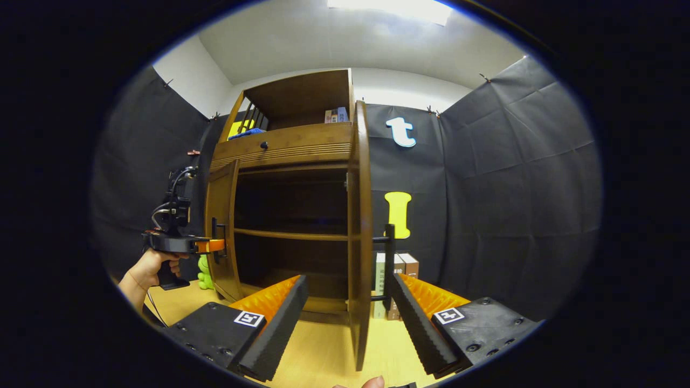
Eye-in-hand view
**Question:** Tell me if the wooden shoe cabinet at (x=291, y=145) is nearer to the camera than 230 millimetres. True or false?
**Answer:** false

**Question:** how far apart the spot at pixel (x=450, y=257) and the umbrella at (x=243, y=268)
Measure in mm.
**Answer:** I can't spot any umbrella.

